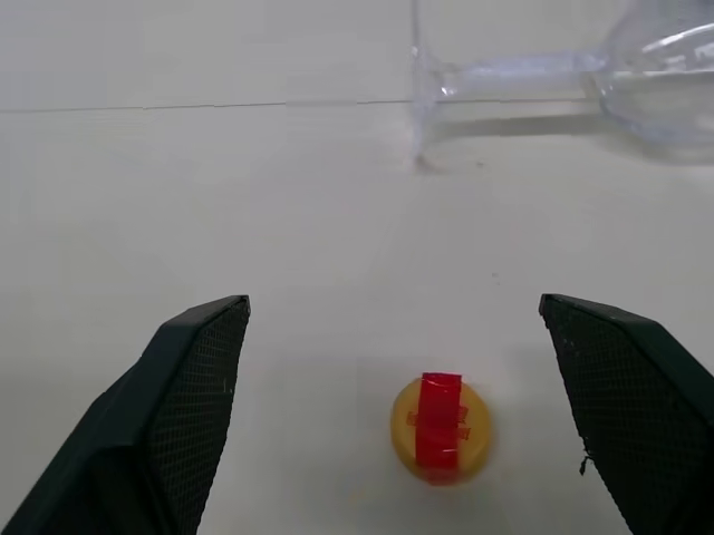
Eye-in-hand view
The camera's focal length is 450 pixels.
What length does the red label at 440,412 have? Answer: 0.031 m.
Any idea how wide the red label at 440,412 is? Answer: 0.012 m.
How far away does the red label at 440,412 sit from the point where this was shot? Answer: 0.130 m.
